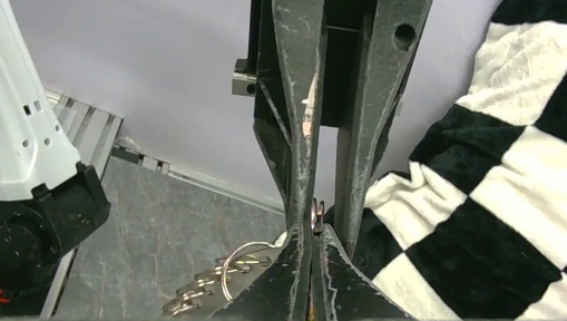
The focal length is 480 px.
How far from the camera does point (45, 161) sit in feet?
1.344

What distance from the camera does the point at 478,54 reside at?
70.3 cm

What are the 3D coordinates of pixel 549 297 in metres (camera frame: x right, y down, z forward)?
(0.347, 0.178, 0.596)

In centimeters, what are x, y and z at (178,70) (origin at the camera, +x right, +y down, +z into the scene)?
(-15.0, -12.9, 71.6)

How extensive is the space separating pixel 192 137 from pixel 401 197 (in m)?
0.343

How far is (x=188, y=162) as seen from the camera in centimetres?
79.4

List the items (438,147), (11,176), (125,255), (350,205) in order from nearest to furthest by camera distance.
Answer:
(350,205), (11,176), (125,255), (438,147)

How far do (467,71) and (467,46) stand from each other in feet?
0.141

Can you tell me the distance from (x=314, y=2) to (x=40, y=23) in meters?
0.617

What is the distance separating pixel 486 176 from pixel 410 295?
7.44 inches

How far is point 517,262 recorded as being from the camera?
58.8cm

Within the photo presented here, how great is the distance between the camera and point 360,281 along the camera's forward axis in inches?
3.76

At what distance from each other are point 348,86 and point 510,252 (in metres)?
0.501

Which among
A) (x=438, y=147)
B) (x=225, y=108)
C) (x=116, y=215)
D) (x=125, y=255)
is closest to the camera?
(x=125, y=255)

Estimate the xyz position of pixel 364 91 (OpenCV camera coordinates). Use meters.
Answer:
(0.028, -0.023, 0.165)

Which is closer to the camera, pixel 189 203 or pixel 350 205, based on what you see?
pixel 350 205

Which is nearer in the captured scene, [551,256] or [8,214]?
[8,214]

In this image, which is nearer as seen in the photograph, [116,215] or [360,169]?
[360,169]

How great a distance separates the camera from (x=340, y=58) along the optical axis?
190 millimetres

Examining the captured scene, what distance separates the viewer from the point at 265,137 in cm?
20.9

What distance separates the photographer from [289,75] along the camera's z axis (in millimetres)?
164

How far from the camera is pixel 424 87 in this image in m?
0.747

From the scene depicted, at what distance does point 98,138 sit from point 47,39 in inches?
5.79
